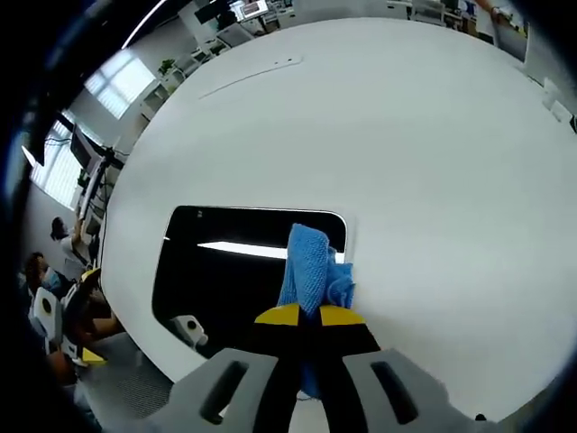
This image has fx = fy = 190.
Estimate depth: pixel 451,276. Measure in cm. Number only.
10.3
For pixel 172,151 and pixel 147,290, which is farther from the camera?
pixel 172,151
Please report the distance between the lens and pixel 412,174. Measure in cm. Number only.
14.0
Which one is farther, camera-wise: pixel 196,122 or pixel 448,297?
pixel 196,122
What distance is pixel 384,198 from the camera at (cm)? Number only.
14.0
